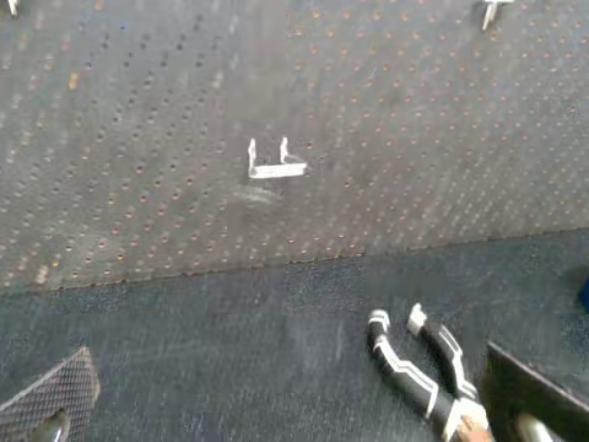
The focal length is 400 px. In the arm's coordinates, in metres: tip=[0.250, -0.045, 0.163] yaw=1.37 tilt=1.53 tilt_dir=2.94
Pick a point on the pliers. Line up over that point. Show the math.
Pliers: pixel (414, 382)
Spot straight below the gripper: below the picture
Error right in the picture: about 0.090 m
Error up in the picture: about 0.113 m
Picture right, in the arm's axes = (cos(yaw), sin(yaw)) = (cos(1.37), sin(1.37)) = (0.199, 0.980)
Picture up, in the arm's axes = (-sin(yaw), cos(yaw)) = (-0.980, 0.199)
Move = error right * picture right + error up * picture up = 0.090 * (0.199, 0.980) + 0.113 * (-0.980, 0.199) = (-0.093, 0.111) m
New position = tip + move = (0.250, -0.045) + (-0.093, 0.111) = (0.157, 0.066) m
Distance to move = sqrt((-0.093)^2 + 0.111^2) = 0.145 m
Already lined up (within 0.02 m)? 0.145 >= 0.02, so no
